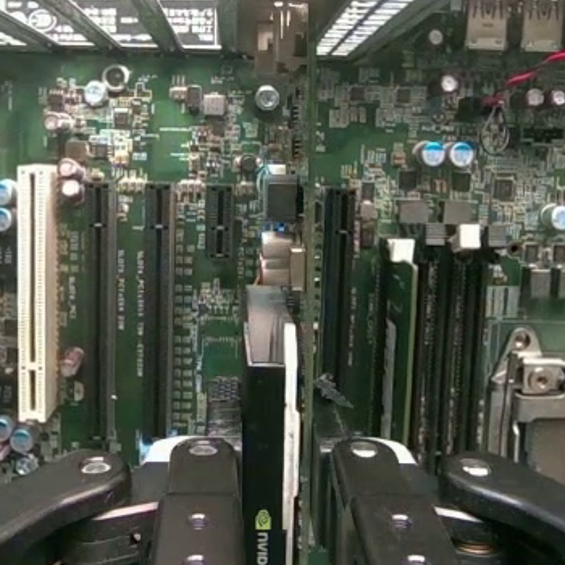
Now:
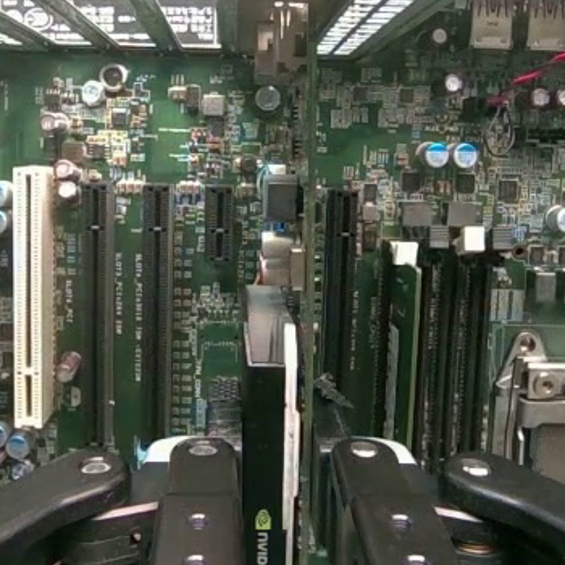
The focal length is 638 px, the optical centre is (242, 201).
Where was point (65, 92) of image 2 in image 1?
[68, 93]
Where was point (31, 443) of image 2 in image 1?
[35, 437]
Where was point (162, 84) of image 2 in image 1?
[163, 85]
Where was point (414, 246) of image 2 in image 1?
[410, 243]
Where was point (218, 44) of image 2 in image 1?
[218, 45]
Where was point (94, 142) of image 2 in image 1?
[97, 142]
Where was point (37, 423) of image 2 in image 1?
[41, 417]
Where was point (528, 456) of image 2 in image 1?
[523, 450]
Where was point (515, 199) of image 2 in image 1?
[510, 197]
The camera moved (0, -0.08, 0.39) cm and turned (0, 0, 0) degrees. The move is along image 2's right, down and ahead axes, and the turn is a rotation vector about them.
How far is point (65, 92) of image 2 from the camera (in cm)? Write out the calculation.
In image 1: (68, 93)
Lens distortion: small
Corrected for the turn = (68, 93) rotated by (0, 0, 0) degrees = (68, 93)
Shift in x = 68 - 65 = 3 px, too small to triangulate
Depth by eye ≈ 21.3 cm
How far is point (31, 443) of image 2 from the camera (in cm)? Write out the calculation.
In image 1: (35, 437)
Lens distortion: small
Corrected for the turn = (35, 437) rotated by (0, 0, 0) degrees = (35, 437)
Shift in y = 437 - 443 = -6 px, too small to triangulate
Depth by eye ≈ 21.8 cm
